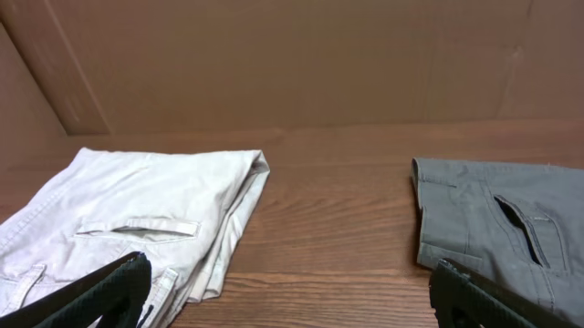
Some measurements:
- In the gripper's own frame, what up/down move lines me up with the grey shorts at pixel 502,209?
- down by 108 millimeters
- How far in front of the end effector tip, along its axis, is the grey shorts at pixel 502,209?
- 191 millimeters
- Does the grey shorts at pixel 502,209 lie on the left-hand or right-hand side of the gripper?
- right
